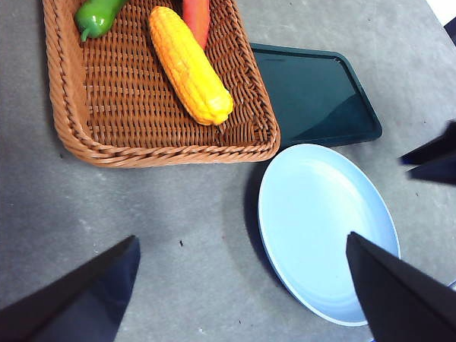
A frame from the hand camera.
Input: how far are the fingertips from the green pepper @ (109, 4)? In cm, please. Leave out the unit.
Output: 30.8
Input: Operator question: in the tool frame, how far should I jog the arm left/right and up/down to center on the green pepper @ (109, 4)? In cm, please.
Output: 13.1 left and 9.5 up
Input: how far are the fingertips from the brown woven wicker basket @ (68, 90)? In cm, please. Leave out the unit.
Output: 19.6
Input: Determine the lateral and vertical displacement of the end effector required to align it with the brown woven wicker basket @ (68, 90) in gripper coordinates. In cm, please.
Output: 12.8 left and 3.0 up
